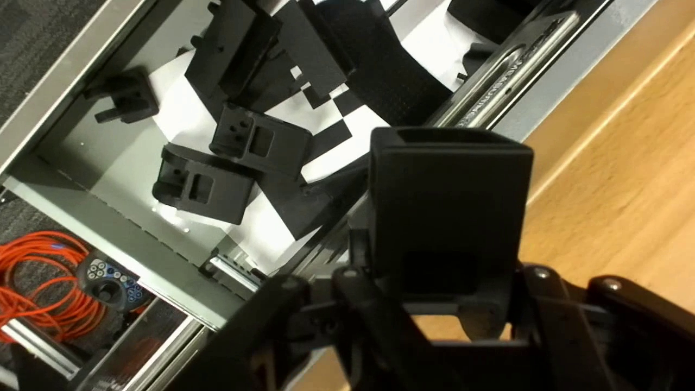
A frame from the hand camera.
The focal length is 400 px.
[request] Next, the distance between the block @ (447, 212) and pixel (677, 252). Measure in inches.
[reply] Approximately 6.1 in
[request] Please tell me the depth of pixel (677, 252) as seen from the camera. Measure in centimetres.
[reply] Approximately 19.6 cm
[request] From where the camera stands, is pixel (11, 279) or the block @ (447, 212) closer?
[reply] The block @ (447, 212)
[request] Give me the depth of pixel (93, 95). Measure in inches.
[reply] Approximately 12.6 in
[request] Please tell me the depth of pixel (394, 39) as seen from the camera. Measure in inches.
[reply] Approximately 14.9 in
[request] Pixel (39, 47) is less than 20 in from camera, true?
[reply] No
